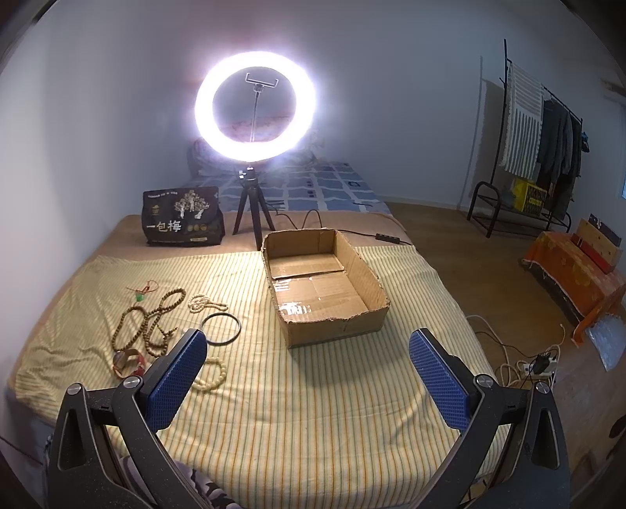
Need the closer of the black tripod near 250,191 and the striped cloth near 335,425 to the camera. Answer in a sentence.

The striped cloth is the nearer one.

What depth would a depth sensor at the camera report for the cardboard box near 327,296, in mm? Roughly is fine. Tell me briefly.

Estimated at 447mm.

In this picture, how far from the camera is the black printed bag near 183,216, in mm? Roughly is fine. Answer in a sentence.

It's about 565mm away.

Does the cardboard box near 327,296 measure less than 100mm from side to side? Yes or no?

no

